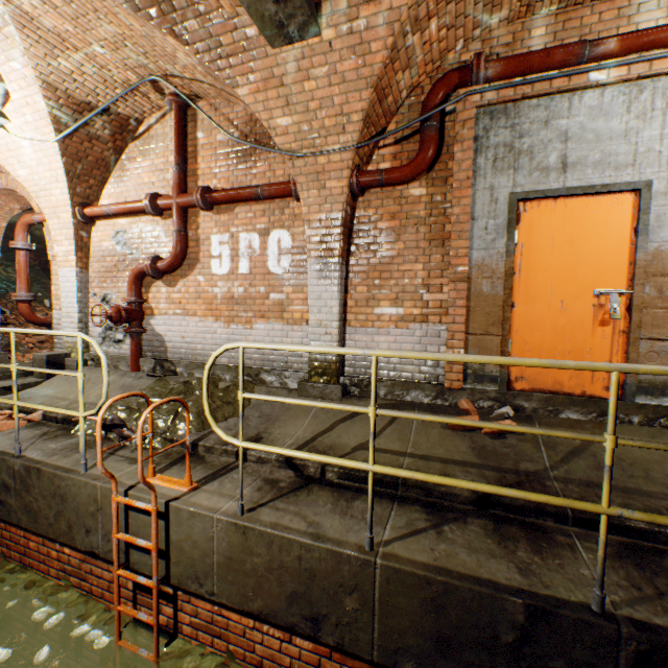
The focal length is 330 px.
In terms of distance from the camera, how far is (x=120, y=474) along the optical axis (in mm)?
3121

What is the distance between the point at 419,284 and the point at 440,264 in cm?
35

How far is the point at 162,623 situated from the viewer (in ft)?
9.45

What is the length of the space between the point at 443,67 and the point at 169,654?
21.0 feet

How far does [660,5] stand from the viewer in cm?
325

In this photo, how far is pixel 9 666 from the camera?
3729 millimetres

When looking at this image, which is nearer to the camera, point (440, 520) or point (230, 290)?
point (440, 520)

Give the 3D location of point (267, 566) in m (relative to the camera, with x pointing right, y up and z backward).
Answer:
(-0.47, -1.66, -2.39)

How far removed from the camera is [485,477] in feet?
9.66

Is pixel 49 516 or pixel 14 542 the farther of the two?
pixel 14 542

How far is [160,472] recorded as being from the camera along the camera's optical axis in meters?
3.18

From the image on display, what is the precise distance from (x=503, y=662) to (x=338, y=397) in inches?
110

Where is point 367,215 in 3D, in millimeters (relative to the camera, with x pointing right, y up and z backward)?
(441, 1539, -4340)

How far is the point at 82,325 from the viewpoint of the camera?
615 cm

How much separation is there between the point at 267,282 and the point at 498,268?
3045mm

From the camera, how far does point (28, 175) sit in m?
5.70

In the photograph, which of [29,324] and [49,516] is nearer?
[49,516]

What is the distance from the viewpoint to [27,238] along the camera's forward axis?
6.64 m

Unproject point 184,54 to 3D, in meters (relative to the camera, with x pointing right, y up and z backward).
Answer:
(-1.77, 3.30, -3.95)

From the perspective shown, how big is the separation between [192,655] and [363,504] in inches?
71.2

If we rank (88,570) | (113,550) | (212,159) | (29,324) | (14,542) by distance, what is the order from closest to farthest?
(113,550) < (88,570) < (14,542) < (212,159) < (29,324)

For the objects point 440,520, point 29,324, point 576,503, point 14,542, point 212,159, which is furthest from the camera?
point 29,324

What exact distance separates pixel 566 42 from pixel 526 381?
363 cm
